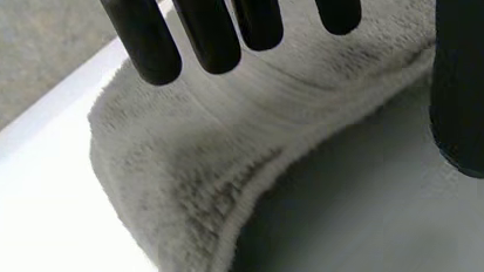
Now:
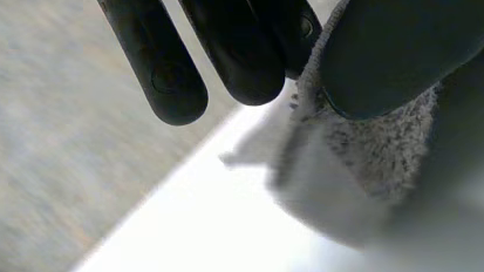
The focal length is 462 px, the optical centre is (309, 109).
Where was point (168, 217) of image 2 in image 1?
[25, 136]
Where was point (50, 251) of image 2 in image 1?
out of view
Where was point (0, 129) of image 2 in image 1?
out of view
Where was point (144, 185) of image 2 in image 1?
[10, 109]
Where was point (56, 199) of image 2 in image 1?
out of view
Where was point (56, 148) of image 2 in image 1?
out of view
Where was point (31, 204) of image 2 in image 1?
out of view
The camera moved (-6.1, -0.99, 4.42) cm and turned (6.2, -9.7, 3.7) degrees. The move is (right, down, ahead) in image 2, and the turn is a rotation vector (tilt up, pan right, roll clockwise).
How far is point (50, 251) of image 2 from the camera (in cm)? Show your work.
Same point in image 1: out of view, so can't triangulate
Depth by eye ~ 52.7 cm
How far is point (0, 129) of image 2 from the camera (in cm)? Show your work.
Same point in image 1: out of view, so can't triangulate
Depth by eye ~ 49.4 cm
